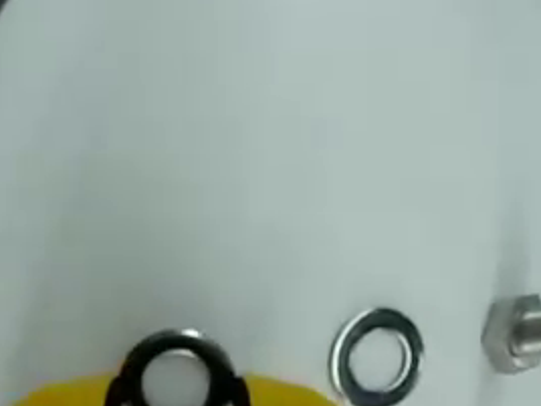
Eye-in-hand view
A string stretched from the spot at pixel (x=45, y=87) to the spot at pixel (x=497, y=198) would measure 19 centimetres.
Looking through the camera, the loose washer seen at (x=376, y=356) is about 14 centimetres away.
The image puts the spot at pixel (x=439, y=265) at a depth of 15 centimetres.
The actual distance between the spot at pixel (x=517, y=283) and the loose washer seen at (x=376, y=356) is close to 7 centimetres.
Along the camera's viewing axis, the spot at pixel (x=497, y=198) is 17 centimetres out.
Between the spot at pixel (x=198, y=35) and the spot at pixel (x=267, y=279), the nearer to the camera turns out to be the spot at pixel (x=267, y=279).
